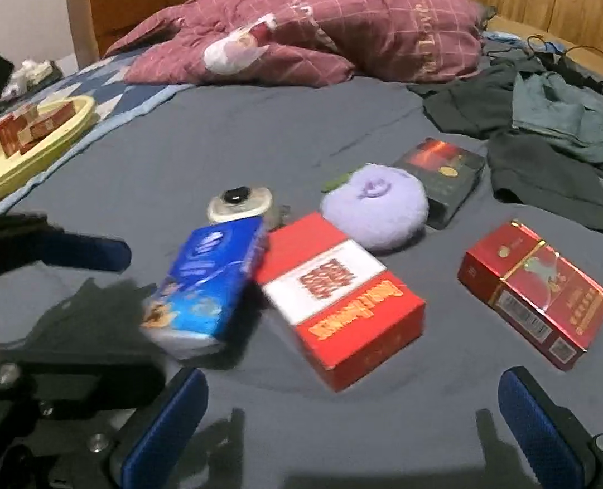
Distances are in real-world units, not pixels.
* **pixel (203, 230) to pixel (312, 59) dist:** 34 cm
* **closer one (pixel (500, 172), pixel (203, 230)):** Pixel (203, 230)
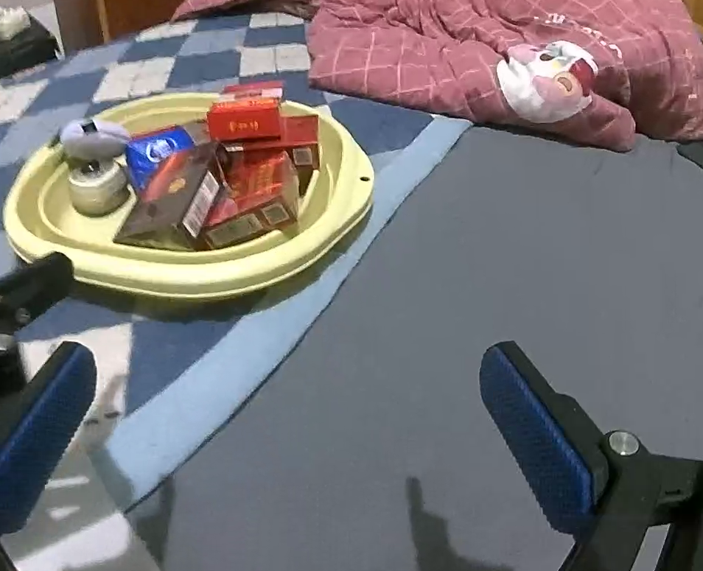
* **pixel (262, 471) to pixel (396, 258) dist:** 17 cm
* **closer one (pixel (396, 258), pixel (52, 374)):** Pixel (52, 374)
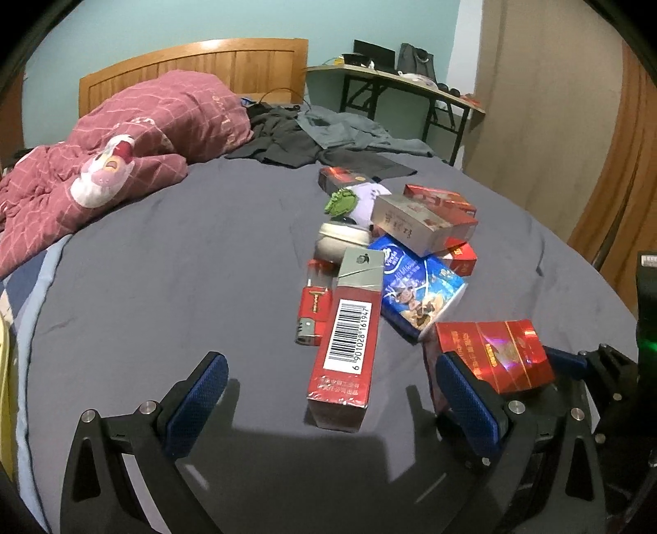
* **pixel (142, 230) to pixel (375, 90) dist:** 147 cm
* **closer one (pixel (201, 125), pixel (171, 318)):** Pixel (171, 318)
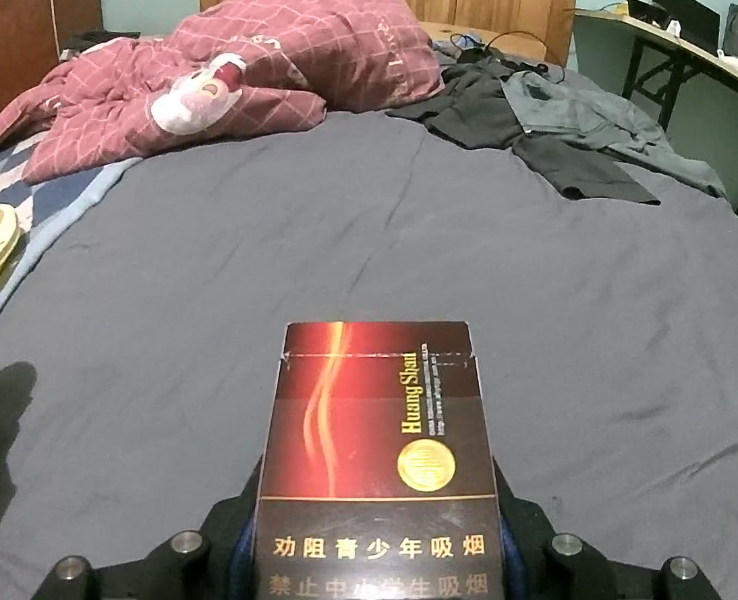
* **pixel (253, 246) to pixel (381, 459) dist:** 21 cm
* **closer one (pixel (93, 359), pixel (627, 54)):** Pixel (93, 359)
